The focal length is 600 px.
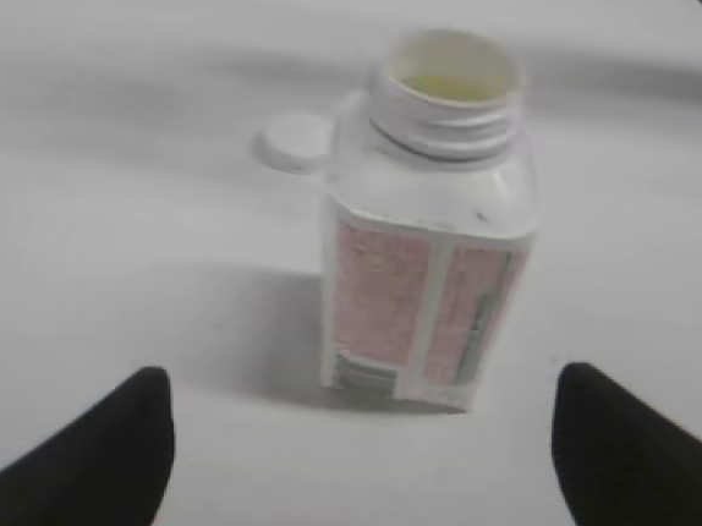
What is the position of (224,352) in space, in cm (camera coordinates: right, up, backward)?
(-5.5, -3.9, -26.3)

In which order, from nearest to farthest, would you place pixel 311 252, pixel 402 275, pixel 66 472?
pixel 66 472 < pixel 402 275 < pixel 311 252

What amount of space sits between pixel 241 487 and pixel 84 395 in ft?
0.248

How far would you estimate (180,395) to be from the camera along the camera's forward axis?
25.1 centimetres

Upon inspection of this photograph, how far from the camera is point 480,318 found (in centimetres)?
21.8

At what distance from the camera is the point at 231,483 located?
23.3 centimetres

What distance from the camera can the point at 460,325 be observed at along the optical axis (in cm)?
22.3

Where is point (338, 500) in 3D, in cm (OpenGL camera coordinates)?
(-0.5, -9.0, -23.2)

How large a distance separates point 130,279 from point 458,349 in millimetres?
154

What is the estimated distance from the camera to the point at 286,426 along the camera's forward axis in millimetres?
247

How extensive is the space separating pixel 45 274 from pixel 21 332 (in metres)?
0.030

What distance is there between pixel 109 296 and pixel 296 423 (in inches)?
4.13

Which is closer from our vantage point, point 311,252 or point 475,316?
point 475,316

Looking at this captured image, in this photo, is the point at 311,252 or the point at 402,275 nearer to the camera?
the point at 402,275

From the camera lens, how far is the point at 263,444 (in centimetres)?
24.2

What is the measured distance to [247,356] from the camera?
26.4 centimetres

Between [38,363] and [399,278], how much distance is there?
158mm

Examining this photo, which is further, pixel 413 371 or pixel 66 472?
pixel 413 371

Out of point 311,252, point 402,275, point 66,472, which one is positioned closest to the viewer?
point 66,472

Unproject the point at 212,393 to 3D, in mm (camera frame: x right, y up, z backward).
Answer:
(-57, -54, -252)

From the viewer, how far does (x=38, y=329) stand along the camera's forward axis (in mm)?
263

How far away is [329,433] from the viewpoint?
0.810 ft
